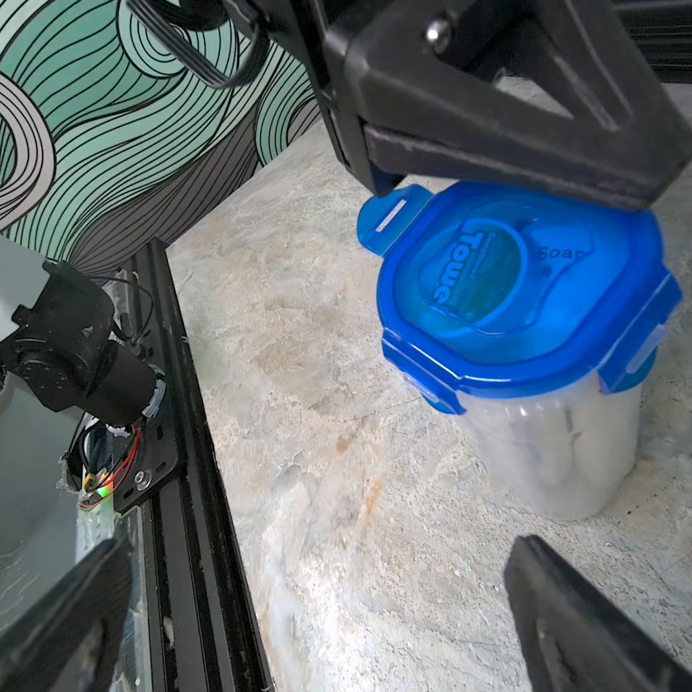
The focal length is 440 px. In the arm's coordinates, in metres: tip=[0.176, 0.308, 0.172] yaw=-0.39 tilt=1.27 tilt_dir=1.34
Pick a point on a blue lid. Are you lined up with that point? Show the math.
Blue lid: pixel (528, 291)
Where the gripper would land if lowered vertically: (479, 672)
Error right in the picture: about 0.065 m
Error up in the picture: about 0.071 m
Picture right, in the arm's axes = (cos(yaw), sin(yaw)) = (cos(-0.39), sin(-0.39)) = (0.925, -0.380)
Picture up, in the arm's axes = (-sin(yaw), cos(yaw)) = (0.380, 0.925)
Move = error right * picture right + error up * picture up = 0.065 * (0.925, -0.380) + 0.071 * (0.380, 0.925) = (0.087, 0.041) m
Target = tip + move = (0.176, 0.308) + (0.087, 0.041) = (0.263, 0.349) m
Distance to move = sqrt(0.087^2 + 0.041^2) = 0.096 m
Lined up (within 0.02 m)? 0.096 >= 0.02, so no
